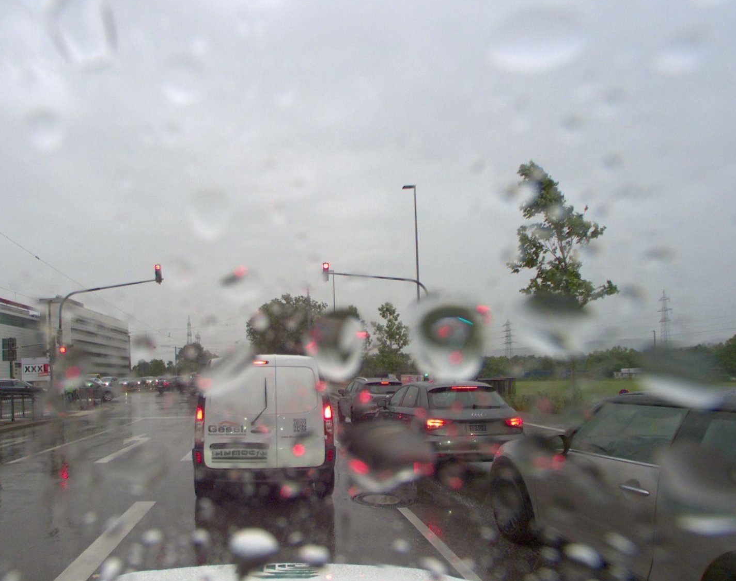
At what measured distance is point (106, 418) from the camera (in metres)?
21.2

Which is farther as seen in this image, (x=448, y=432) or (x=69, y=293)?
(x=69, y=293)

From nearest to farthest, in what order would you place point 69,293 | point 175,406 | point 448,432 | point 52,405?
point 175,406 < point 448,432 < point 52,405 < point 69,293

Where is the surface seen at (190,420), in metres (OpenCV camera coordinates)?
(-2.05, 1.47, 5.43)

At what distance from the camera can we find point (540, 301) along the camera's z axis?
1895 cm

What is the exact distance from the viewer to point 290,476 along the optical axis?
555cm

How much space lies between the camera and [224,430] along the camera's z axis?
216 inches

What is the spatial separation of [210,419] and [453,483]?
3.65 metres

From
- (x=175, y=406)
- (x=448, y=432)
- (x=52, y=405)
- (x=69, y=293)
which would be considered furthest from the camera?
(x=69, y=293)

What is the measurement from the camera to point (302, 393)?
18.9ft

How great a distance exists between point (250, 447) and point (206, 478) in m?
0.62

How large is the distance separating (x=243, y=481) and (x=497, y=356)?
19.6 meters

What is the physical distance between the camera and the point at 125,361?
5245 millimetres

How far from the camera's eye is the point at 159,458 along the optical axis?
520cm

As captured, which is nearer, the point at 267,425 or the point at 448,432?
the point at 267,425

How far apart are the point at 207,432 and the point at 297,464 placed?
3.68 ft

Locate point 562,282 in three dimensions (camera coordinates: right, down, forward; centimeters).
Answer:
(606, -12, 1794)

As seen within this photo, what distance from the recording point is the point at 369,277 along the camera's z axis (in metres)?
24.3

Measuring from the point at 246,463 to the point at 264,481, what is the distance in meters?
0.30

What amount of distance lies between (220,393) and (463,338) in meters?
19.3

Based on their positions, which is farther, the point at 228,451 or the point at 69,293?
the point at 69,293

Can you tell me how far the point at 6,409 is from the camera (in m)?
13.6

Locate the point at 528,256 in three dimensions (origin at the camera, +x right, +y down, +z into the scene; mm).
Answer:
(5150, -987, 18507)
